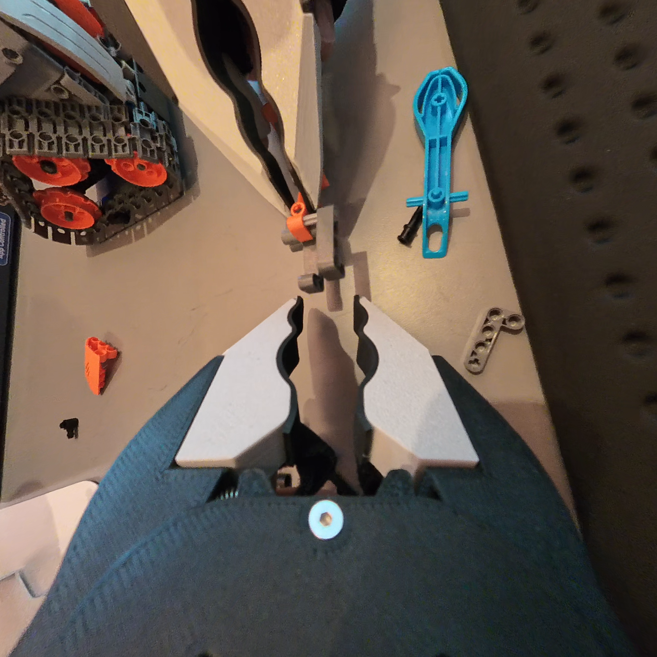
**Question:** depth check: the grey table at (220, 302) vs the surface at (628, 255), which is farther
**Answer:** The grey table at (220, 302)

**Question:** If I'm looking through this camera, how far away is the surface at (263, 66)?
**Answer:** 0.104 m

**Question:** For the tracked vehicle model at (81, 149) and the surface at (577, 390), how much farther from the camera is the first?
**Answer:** 0.053 m

